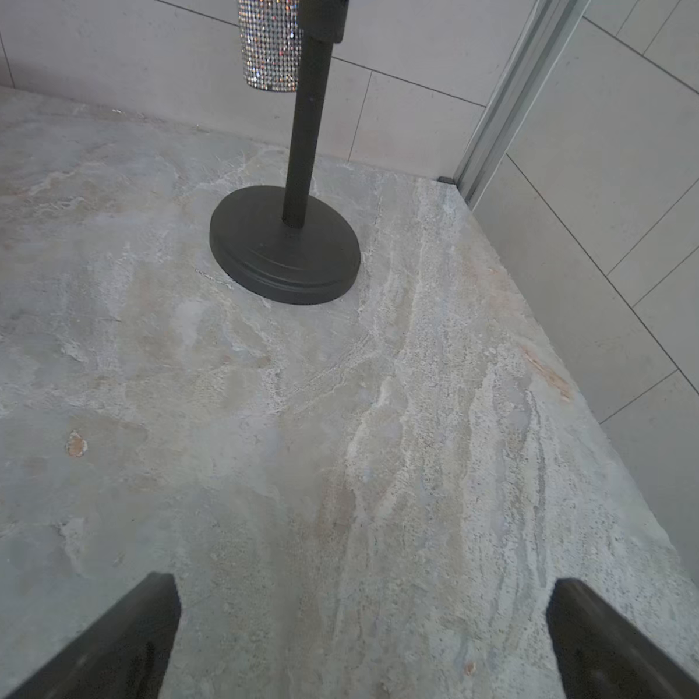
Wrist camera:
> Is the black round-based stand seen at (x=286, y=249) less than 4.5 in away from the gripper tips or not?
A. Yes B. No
B. No
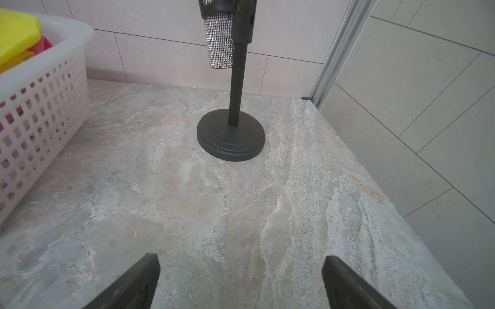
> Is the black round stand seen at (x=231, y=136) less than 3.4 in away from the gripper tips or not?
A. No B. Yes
A. No
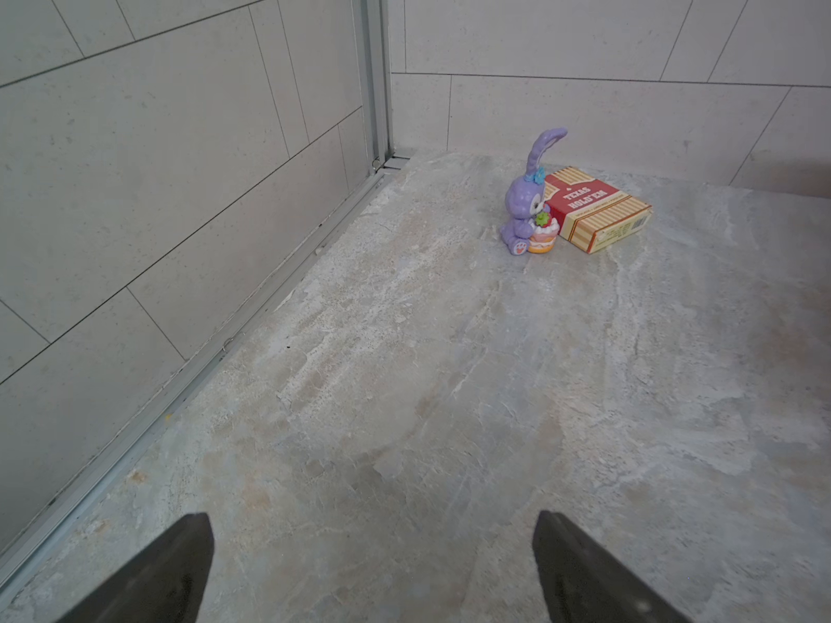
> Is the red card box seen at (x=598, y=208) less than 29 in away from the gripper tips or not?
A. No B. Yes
B. Yes
